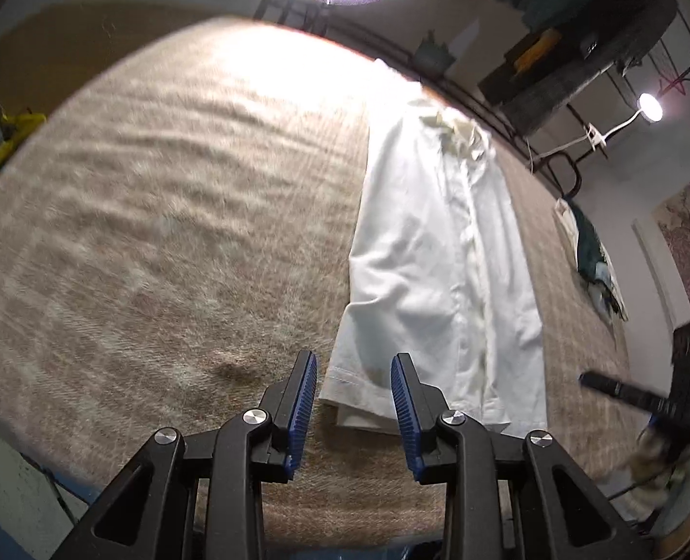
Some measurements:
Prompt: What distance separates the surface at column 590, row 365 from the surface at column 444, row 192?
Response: 36.0 centimetres

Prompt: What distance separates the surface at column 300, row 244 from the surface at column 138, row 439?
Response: 15.6 centimetres

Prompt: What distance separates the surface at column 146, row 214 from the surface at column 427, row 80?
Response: 107.8 centimetres

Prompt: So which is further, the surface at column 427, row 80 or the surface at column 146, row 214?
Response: the surface at column 427, row 80

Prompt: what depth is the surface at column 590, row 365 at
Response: 33.5 centimetres

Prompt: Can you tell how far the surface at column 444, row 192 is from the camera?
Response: 28.9 centimetres

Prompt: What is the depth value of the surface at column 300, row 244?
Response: 19.9 centimetres

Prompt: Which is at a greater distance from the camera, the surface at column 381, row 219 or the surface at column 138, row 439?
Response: the surface at column 381, row 219

